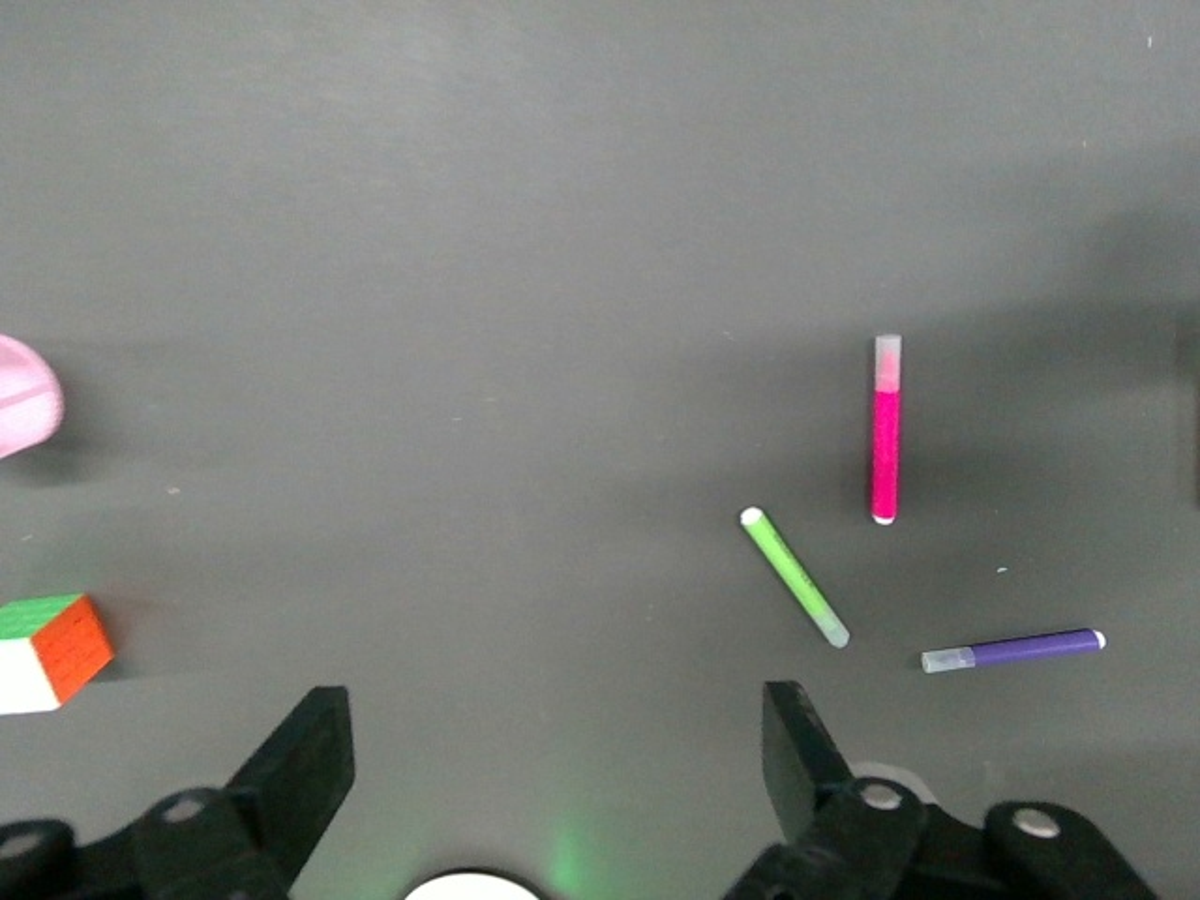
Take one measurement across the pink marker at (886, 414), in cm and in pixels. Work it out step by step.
Actual size ≈ 13.1 cm
Opposite edges: (883, 524), (889, 334)
Size in pixels = √((889 - 883)² + (524 - 334)²) = 190 px
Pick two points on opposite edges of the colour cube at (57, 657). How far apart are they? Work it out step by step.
Actual size ≈ 8.0 cm
Opposite edges: (57, 597), (57, 707)
Size in pixels = 707 - 597 = 110 px
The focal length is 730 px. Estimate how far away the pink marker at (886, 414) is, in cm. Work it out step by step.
Depth = focal length · actual size / size in pixels = 730 · 13.1 / 190 = 50.3 cm
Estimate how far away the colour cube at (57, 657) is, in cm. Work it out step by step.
Depth = focal length · actual size / size in pixels = 730 · 8.0 / 110 = 53.1 cm
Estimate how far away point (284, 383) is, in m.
0.486
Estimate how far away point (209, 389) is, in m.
0.489
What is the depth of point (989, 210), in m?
0.436
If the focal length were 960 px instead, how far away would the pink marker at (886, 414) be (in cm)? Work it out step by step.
Depth = focal length · actual size / size in pixels = 960 · 13.1 / 190 = 66.2 cm
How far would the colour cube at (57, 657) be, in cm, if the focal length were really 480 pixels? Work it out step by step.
Depth = focal length · actual size / size in pixels = 480 · 8.0 / 110 = 34.9 cm
